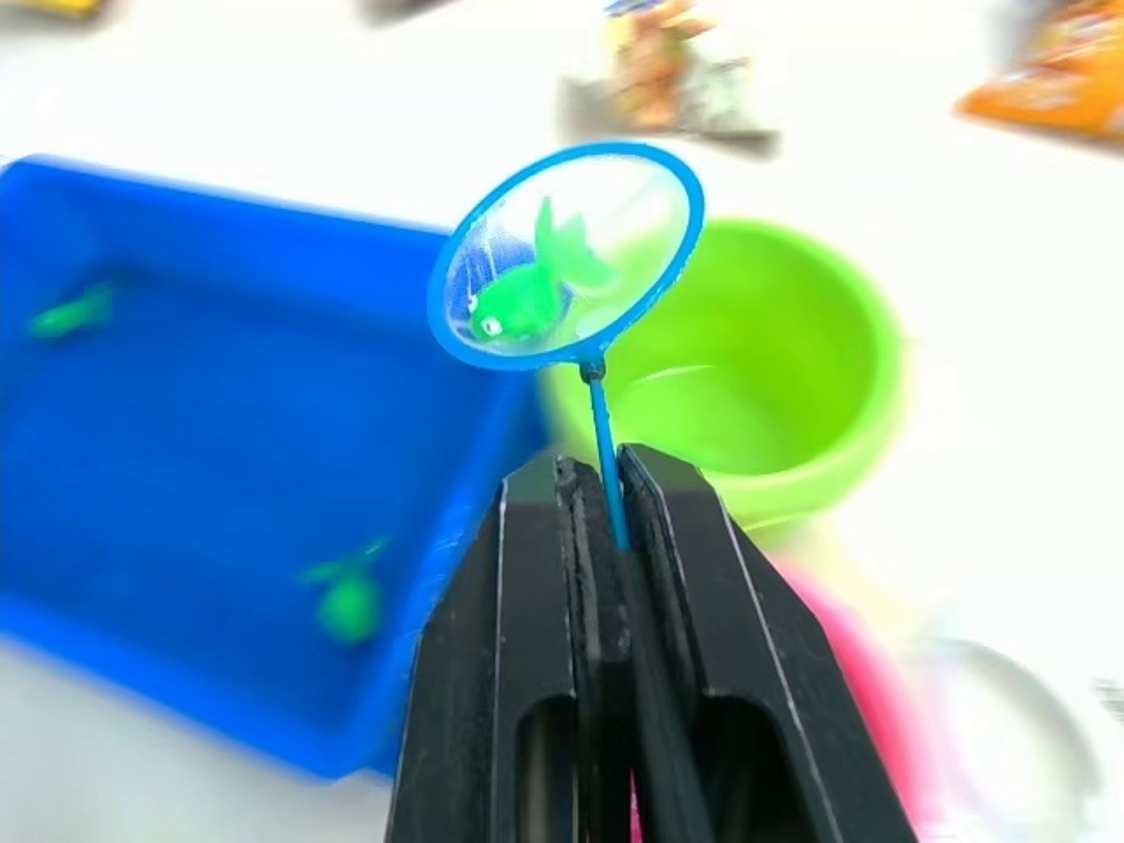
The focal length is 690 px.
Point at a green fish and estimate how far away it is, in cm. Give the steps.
Pixel: (517, 306)
Opposite edges: (504, 336), (585, 230)
Apparent span = √((585 − 504)² + (336 − 230)²) = 133 px
Physical span ≈ 3.4 cm
Distance = focal length × physical span / apparent span = 690 × 3.4 / 133 = 17.6 cm
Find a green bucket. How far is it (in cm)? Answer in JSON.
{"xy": [750, 364], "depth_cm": 27.4}
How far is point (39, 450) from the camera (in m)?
0.310
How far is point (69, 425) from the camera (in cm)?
31.8
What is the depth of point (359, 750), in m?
0.181
